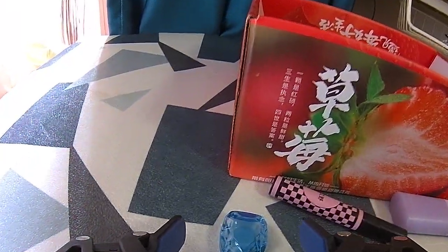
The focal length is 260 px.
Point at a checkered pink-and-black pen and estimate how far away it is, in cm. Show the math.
Pixel: (351, 217)
Opposite edges: (334, 222), (342, 202)
Span in the image = sqrt((342 - 334)^2 + (222 - 202)^2) = 22 px
Physical span: about 1.6 cm
Distance from the camera = focal length * physical span / span in the image = 260 * 1.6 / 22 = 18.9 cm
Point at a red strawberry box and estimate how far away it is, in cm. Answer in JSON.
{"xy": [347, 105], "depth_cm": 16.1}
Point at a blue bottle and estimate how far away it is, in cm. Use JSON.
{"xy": [242, 239], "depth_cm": 15.6}
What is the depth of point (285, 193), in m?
0.195
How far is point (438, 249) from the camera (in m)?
0.182
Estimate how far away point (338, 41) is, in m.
0.135
